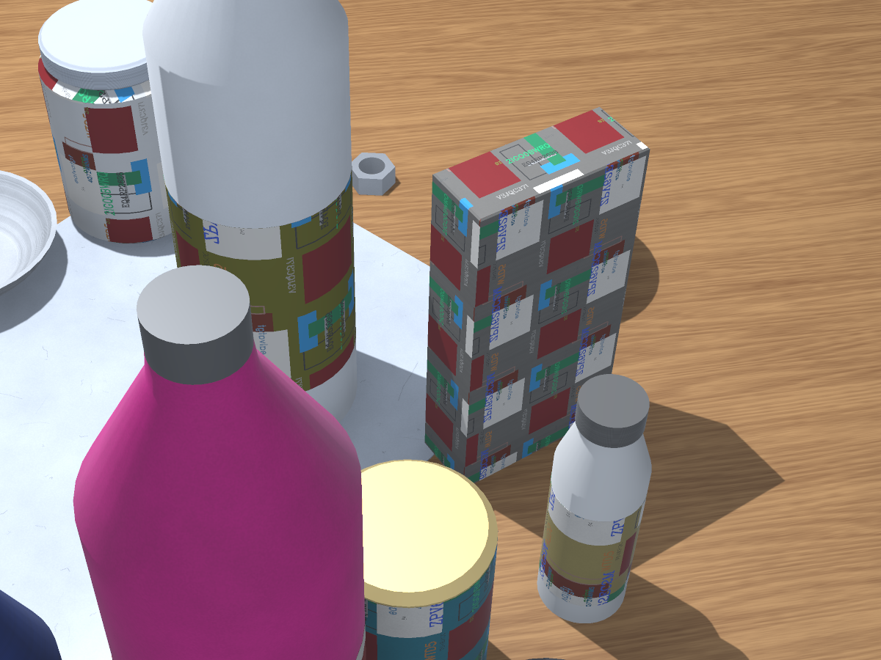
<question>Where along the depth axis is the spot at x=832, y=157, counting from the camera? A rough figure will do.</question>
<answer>Its depth is about 92 cm.</answer>
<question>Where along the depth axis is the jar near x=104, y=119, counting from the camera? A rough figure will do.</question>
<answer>Its depth is about 77 cm.</answer>
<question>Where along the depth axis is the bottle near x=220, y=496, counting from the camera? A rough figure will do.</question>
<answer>Its depth is about 39 cm.</answer>
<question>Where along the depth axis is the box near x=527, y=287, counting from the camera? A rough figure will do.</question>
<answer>Its depth is about 64 cm.</answer>
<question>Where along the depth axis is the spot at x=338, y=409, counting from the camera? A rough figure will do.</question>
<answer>Its depth is about 74 cm.</answer>
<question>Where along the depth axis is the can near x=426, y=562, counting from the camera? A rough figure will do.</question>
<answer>Its depth is about 56 cm.</answer>
